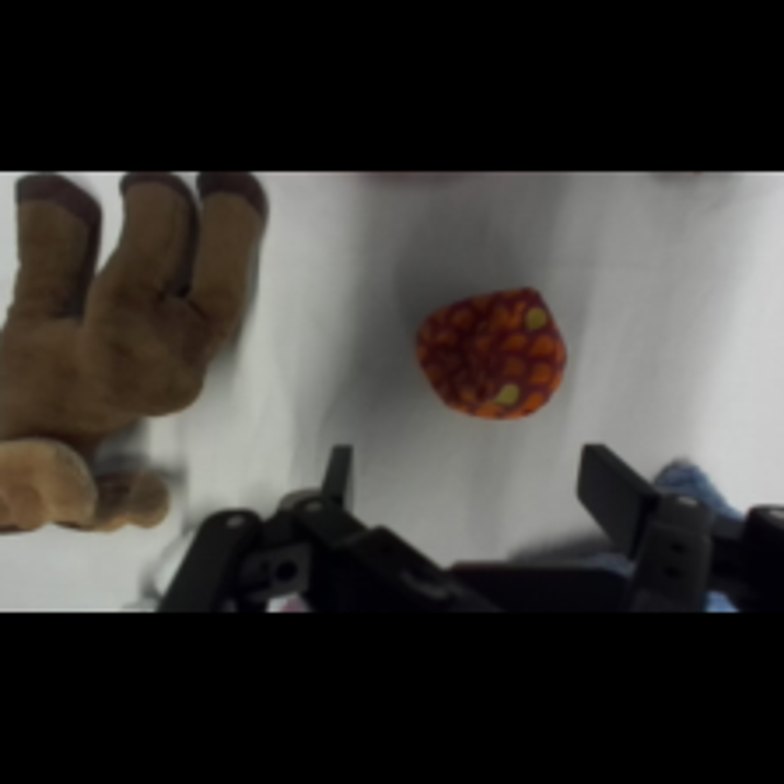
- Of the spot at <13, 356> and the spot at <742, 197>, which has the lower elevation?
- The spot at <742, 197>
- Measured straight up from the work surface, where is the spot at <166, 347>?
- 0.064 m
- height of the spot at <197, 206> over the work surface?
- 0.016 m
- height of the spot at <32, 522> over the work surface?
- 0.068 m
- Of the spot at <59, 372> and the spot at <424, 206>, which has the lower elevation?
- The spot at <424, 206>
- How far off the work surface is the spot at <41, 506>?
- 0.069 m
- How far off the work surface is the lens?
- 0.249 m
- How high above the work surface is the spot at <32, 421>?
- 0.057 m
